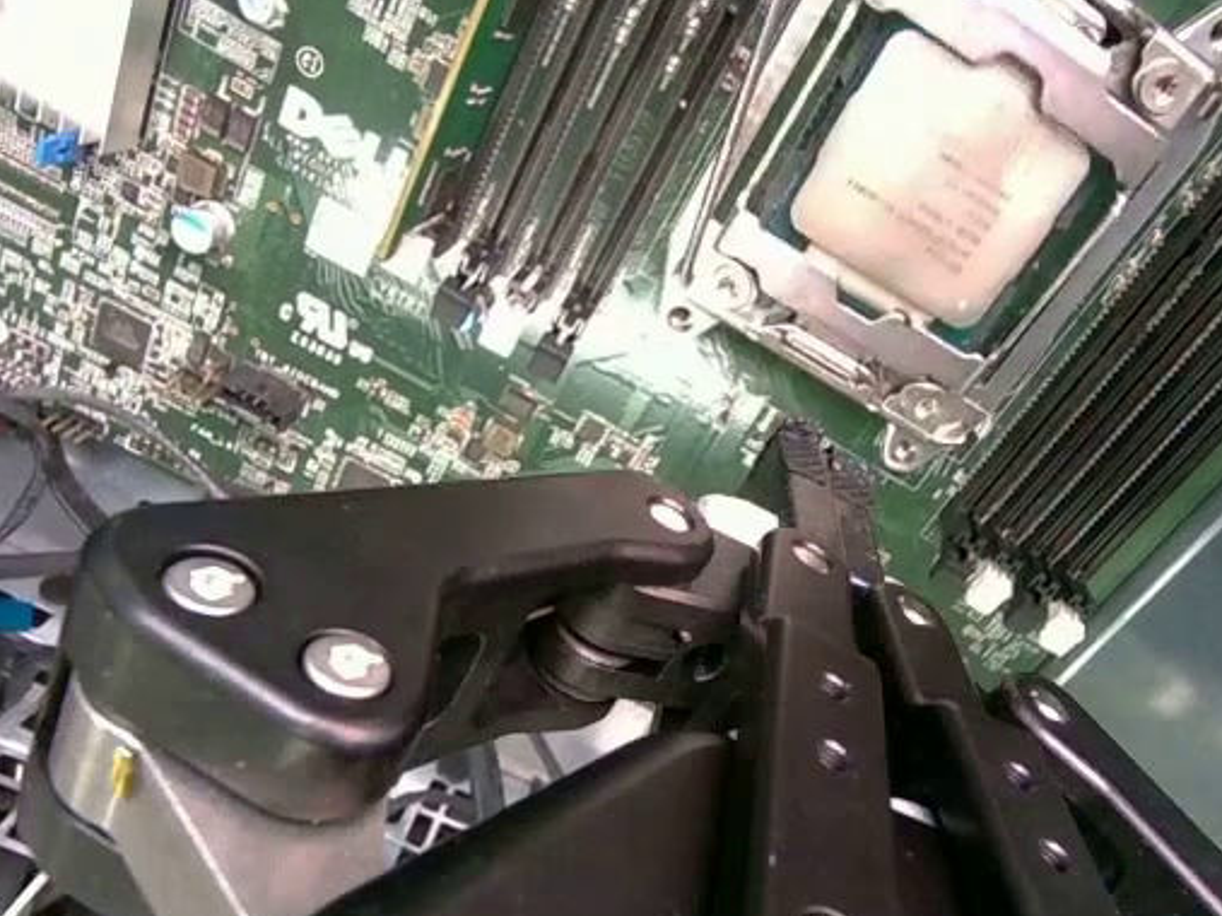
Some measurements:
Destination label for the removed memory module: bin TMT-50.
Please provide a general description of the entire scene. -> The scene shows a green Dell circuit board with a processor held in a metal frame, long dark slots on either side of it, and many small electronic components. A black mechanical gripper with its jaws close together extends over the board from the lower part of the picture. Some cables and a grey surface are visible around the edges.
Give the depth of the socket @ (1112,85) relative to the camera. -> 16.7 centimetres
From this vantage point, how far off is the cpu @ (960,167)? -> 17.0 centimetres
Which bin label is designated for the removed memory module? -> The removed memory module is designated for bin TMT-50.
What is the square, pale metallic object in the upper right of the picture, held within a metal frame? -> A computer processor (CPU).
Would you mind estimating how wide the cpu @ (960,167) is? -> 4.4 centimetres
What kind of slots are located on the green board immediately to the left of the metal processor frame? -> Long, dark memory slots are located immediately to the left of the metal processor frame.
